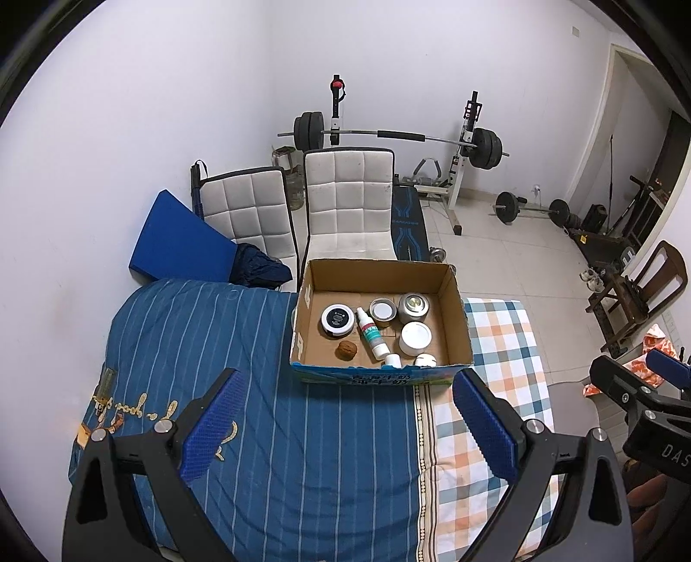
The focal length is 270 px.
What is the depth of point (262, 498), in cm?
35.8
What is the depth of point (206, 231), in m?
0.852
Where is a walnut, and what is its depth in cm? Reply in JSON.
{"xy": [347, 349], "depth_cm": 52.9}
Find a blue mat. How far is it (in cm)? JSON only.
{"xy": [177, 242], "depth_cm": 73.1}
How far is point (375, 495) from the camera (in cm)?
37.1
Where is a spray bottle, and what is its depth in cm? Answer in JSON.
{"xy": [370, 334], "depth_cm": 54.9}
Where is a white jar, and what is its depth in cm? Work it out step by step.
Position in the image: (416, 337)
Endpoints: (404, 353), (424, 324)
Apparent size = √((424 − 404)² + (353 − 324)²) = 35 px
True size ≈ 7.5 cm
Depth = focal length × true size / apparent size = 270 × 7.5 / 35 = 57.9 cm
